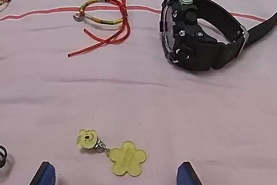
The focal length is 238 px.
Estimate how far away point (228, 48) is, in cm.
15.1
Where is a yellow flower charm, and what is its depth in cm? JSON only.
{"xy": [115, 150], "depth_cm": 13.9}
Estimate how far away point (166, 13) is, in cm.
16.9
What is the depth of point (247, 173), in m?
0.121
